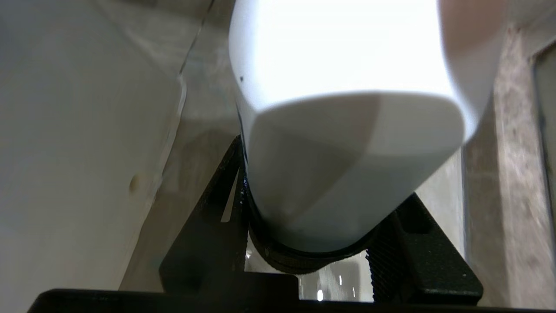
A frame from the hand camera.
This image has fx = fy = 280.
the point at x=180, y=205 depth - 10.7 inches
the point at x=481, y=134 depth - 12.2 inches
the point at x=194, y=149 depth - 11.6 inches
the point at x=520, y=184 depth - 10.5 inches
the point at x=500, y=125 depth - 11.5 inches
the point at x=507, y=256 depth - 9.7 inches
